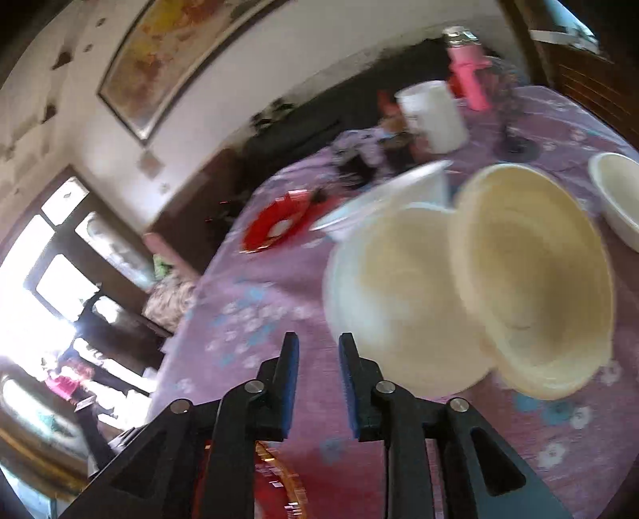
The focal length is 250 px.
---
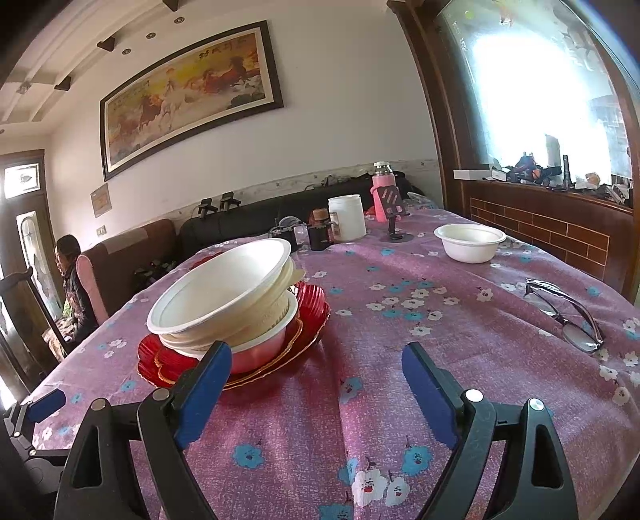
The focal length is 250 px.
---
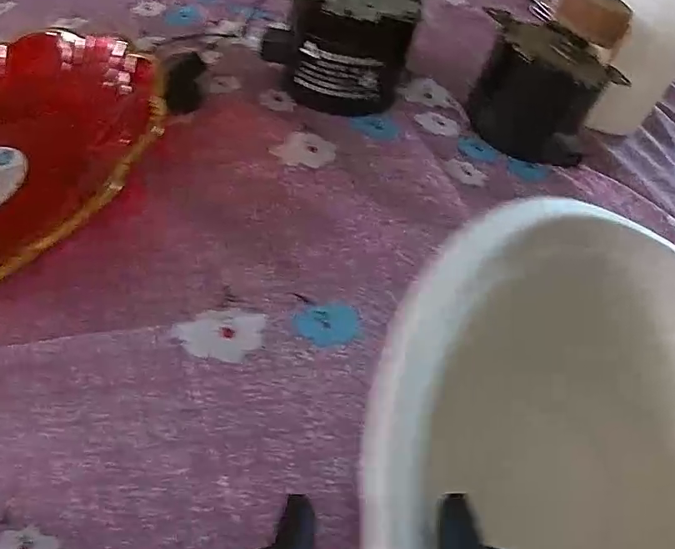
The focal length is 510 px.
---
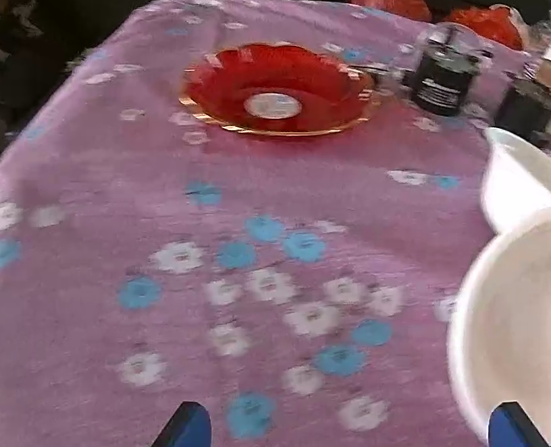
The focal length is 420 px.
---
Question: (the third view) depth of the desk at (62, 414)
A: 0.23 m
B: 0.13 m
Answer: B

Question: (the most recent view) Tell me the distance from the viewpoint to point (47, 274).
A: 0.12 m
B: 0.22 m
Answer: B

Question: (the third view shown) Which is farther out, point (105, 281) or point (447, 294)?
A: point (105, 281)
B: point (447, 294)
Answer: A

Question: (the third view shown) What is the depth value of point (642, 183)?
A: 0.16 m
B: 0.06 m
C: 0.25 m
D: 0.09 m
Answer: C

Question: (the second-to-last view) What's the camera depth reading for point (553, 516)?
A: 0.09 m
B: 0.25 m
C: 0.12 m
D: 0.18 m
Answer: C

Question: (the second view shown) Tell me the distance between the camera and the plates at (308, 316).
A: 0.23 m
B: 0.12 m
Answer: A

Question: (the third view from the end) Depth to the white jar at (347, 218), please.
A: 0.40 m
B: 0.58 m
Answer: B

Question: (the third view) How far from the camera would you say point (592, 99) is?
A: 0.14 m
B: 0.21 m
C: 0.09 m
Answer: B

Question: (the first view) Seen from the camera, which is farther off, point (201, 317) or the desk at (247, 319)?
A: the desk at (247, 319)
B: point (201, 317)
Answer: B

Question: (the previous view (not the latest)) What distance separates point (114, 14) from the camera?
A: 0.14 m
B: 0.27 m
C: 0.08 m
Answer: B

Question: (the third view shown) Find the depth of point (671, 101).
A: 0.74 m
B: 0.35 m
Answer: B

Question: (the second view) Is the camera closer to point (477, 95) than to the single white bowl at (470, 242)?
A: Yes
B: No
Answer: B

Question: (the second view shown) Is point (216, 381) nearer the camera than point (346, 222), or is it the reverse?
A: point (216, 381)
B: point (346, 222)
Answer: A

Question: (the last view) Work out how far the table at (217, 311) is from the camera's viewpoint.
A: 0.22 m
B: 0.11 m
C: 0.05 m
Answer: A

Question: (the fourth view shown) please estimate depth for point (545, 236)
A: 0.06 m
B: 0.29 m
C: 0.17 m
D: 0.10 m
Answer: C

